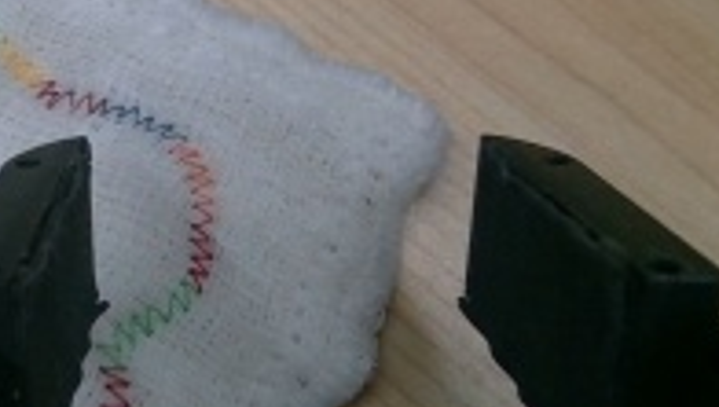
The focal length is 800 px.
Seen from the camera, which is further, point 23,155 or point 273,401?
point 273,401

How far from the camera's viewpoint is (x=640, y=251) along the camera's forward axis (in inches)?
2.94

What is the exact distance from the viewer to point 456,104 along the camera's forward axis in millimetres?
138

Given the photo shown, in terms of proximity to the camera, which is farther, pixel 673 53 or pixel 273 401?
pixel 673 53

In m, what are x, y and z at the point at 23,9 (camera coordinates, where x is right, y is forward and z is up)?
(-0.057, 0.127, 0.033)

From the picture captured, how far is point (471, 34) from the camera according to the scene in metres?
0.142

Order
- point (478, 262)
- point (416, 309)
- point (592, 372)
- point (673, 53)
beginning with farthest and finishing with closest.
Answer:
point (673, 53), point (416, 309), point (478, 262), point (592, 372)

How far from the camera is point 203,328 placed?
0.388ft

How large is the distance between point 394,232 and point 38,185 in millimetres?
63

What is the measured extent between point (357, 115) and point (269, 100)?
15mm

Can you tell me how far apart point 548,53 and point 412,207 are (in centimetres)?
3.8

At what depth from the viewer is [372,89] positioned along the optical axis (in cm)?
13.5

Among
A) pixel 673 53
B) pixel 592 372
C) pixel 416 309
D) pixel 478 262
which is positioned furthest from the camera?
pixel 673 53

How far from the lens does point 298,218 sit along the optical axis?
4.97 inches

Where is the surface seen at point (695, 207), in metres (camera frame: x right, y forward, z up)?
(0.053, 0.140, 0.000)

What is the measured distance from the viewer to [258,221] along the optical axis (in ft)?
0.409

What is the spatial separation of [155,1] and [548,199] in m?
0.079

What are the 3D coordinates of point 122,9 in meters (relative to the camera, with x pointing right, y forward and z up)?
(-0.040, 0.130, 0.033)

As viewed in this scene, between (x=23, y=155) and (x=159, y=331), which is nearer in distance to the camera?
(x=23, y=155)

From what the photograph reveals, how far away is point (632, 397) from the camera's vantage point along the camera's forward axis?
0.075m

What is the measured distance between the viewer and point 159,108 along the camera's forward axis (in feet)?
0.415

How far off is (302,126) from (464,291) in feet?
0.118
